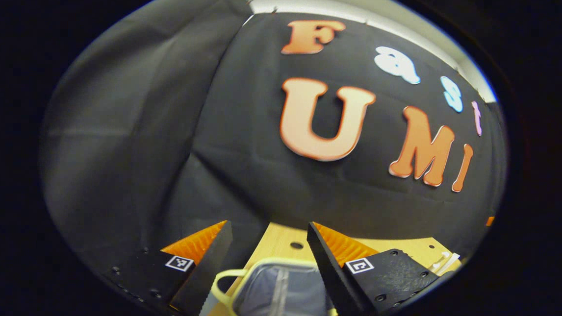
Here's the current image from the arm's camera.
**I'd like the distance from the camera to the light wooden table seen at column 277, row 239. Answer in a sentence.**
The light wooden table seen at column 277, row 239 has a depth from the camera of 57.6 cm.

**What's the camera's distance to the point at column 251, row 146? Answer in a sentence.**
Looking through the camera, the point at column 251, row 146 is about 61.0 cm away.

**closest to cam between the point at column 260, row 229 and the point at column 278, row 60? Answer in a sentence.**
Comparing the point at column 260, row 229 with the point at column 278, row 60, the nearer to the camera is the point at column 278, row 60.

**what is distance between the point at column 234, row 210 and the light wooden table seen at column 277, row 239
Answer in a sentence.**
A straight line from the point at column 234, row 210 to the light wooden table seen at column 277, row 239 would be 24.6 cm long.

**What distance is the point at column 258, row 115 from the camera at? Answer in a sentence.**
The point at column 258, row 115 appears at a camera distance of 59.0 cm.

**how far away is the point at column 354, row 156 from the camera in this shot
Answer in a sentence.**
Relative to the camera, the point at column 354, row 156 sits at a depth of 54.0 cm.

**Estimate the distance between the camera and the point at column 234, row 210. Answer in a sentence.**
The range from the camera to the point at column 234, row 210 is 66.6 cm.

